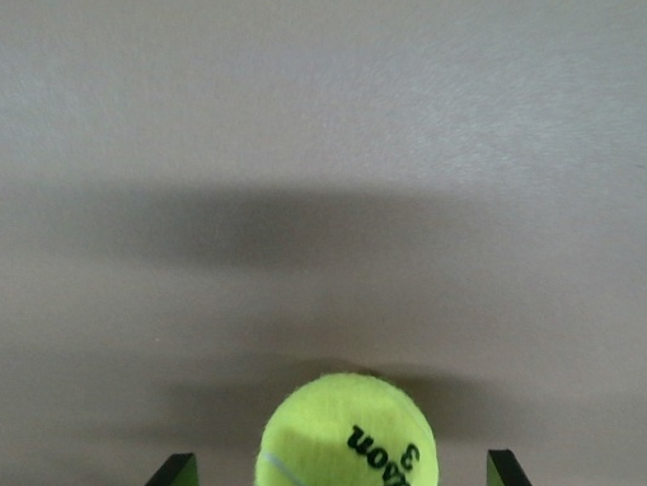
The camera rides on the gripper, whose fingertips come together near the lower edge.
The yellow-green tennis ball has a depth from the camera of 16.0 cm.
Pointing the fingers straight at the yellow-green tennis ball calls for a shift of 0.1 cm right and 0.3 cm up.
